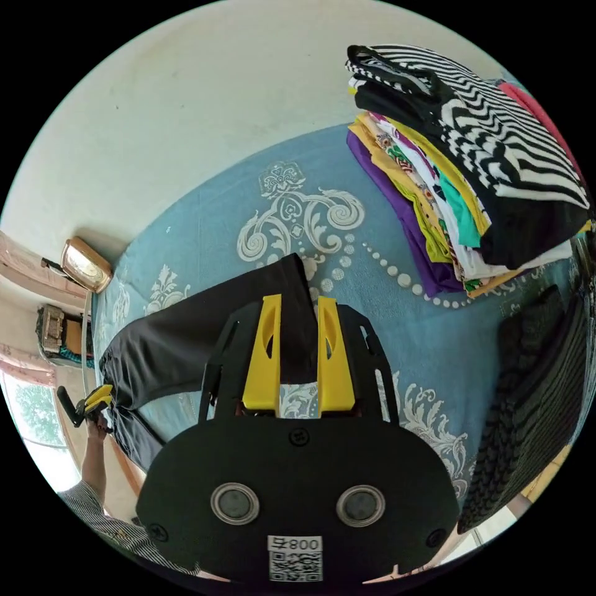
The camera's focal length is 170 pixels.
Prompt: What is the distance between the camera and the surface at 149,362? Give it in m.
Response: Roughly 0.305 meters from the viewpoint.

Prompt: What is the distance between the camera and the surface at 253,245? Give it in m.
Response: Roughly 0.278 meters from the viewpoint.

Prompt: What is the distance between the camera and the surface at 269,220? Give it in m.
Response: Roughly 0.279 meters from the viewpoint.

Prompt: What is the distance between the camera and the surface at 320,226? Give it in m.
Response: Roughly 0.247 meters from the viewpoint.

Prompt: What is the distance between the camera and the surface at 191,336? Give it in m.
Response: Roughly 0.269 meters from the viewpoint.

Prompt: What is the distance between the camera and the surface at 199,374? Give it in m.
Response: Roughly 0.258 meters from the viewpoint.

